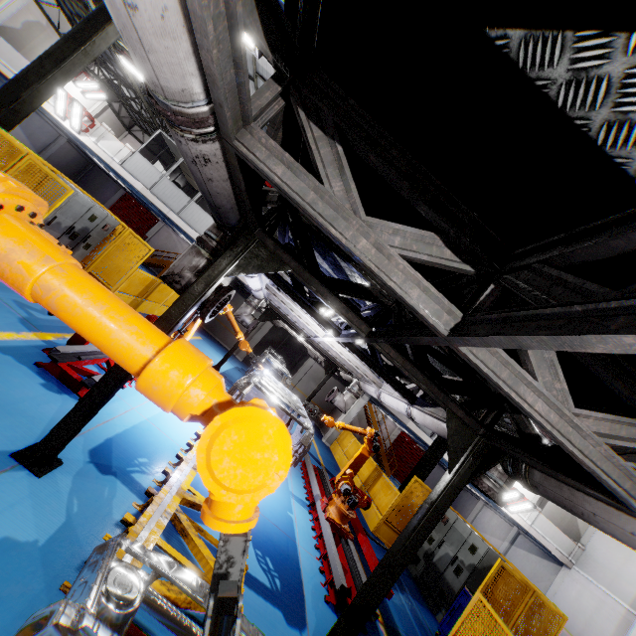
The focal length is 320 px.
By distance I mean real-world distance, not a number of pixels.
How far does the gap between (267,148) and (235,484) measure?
2.03m

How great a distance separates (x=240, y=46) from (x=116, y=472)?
15.6 feet

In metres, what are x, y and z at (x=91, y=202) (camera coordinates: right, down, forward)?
(-5.82, -2.98, 8.18)

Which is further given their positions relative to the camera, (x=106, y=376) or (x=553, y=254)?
(x=106, y=376)

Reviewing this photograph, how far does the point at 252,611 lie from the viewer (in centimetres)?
382

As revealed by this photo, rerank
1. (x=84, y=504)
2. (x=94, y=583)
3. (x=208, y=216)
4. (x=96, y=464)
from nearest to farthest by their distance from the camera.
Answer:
(x=94, y=583) → (x=84, y=504) → (x=96, y=464) → (x=208, y=216)

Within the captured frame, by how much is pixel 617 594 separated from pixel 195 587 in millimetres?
25885

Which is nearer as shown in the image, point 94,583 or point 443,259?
point 94,583

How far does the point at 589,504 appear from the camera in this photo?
9.24 feet

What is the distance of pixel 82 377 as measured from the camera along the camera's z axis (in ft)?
17.8

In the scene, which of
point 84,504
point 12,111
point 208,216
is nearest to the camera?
point 84,504

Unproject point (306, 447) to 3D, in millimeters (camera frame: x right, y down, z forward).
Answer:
(-209, 2369, 5809)

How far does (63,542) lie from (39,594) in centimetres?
50

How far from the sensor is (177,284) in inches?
161

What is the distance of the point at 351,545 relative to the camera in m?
6.80

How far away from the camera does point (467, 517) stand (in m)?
27.9

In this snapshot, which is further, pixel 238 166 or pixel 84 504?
pixel 84 504

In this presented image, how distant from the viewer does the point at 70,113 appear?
1727 centimetres

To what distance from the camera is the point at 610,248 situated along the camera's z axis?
1.52 metres

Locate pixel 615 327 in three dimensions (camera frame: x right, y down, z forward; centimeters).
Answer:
(108, 3, 116)

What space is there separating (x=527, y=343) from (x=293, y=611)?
16.4 feet

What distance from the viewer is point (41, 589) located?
8.07ft

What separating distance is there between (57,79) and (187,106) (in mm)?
8345
